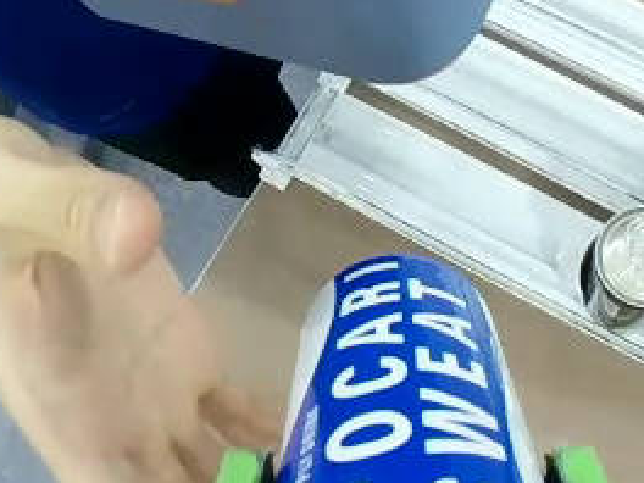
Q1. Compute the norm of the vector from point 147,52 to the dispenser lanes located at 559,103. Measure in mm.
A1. approx. 330 mm

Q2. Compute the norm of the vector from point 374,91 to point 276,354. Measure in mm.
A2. approx. 190 mm

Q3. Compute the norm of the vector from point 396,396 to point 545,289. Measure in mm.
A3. approx. 412 mm

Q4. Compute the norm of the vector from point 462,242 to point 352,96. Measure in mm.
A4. approx. 130 mm

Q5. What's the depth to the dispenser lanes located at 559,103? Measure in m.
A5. approx. 0.556 m

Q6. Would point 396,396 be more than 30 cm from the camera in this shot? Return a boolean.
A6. false

